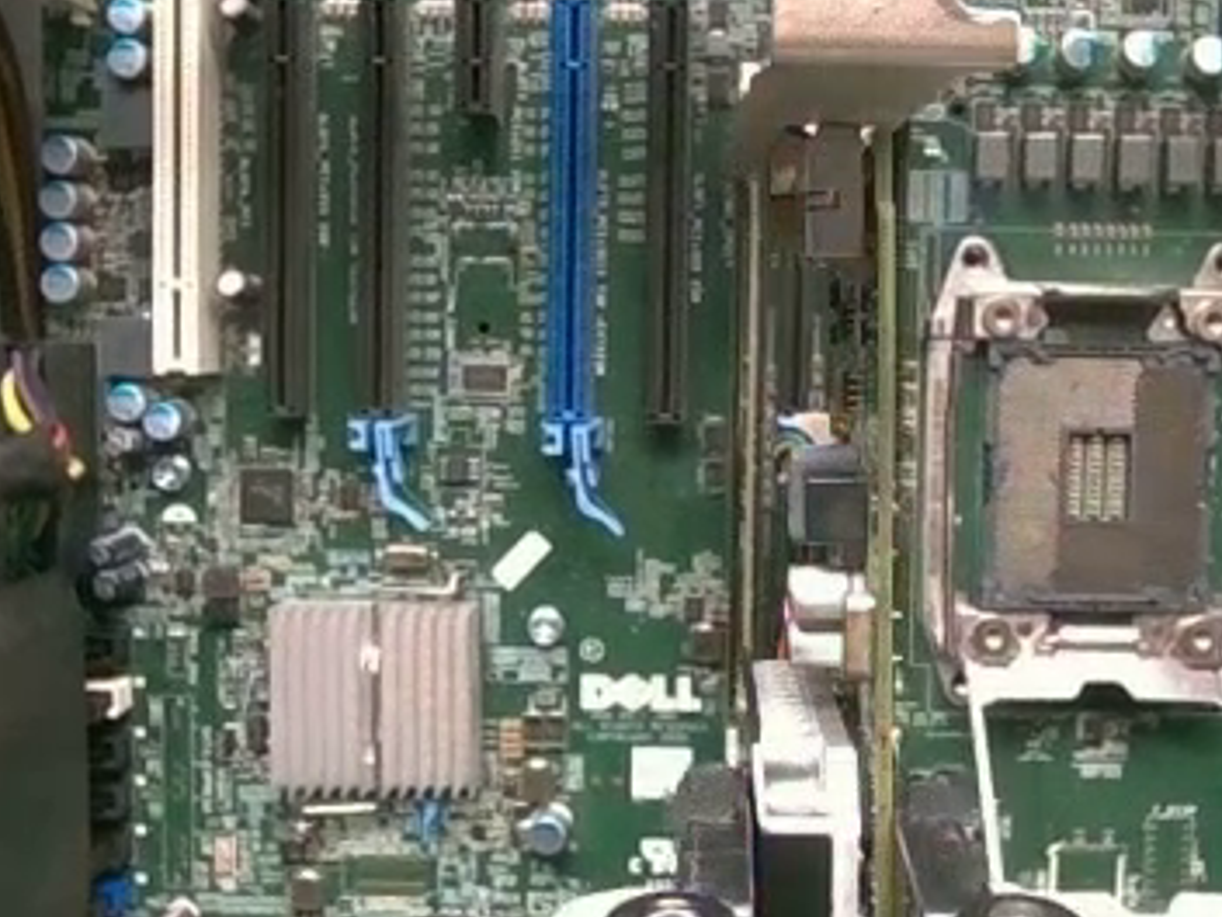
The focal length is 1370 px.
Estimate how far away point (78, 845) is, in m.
0.275
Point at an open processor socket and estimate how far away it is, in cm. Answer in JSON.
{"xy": [1091, 467], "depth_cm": 30.2}
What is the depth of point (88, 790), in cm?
27.8
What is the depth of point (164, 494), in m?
0.298
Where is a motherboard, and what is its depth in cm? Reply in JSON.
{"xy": [501, 283], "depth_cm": 29.8}
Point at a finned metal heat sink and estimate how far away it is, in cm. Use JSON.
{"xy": [373, 692], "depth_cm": 29.4}
